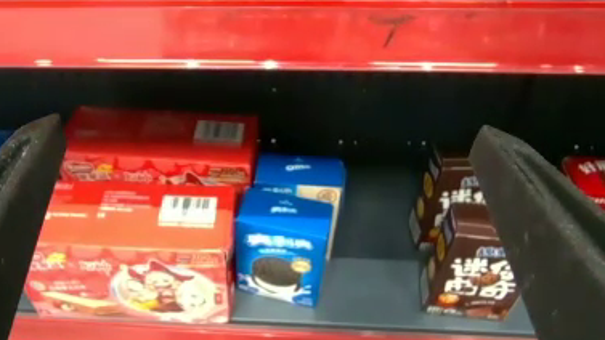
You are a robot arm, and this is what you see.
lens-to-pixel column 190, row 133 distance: 624 mm
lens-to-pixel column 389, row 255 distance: 711 mm
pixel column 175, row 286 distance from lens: 559 mm
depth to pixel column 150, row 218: 531 mm
